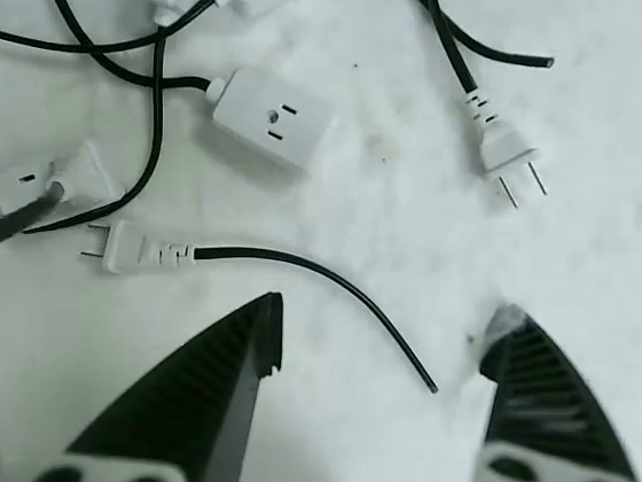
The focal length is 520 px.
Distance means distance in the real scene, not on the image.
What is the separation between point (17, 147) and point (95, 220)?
49mm

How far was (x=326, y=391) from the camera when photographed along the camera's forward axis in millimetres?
231

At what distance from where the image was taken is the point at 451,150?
227 millimetres

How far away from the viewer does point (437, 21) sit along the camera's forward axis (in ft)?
0.728

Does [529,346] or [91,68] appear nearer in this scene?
[529,346]

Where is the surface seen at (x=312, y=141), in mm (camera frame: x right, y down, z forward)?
(-3, -40, 209)

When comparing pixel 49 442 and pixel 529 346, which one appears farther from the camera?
pixel 49 442

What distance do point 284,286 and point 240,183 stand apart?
0.051 metres

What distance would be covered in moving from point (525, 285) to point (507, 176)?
48 millimetres

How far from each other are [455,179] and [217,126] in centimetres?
10.6

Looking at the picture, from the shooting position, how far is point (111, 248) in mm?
222

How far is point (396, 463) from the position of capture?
230 millimetres

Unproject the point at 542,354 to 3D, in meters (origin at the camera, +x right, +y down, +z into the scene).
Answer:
(0.044, 0.022, 0.102)

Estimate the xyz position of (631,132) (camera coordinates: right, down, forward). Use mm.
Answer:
(134, -47, 223)

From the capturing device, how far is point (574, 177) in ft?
0.736

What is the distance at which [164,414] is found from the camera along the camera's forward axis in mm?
90

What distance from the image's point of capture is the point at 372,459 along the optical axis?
0.756ft

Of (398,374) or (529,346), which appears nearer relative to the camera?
(529,346)

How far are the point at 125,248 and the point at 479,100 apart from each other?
0.166 meters

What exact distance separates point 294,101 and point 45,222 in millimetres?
126

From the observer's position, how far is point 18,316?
0.238 m
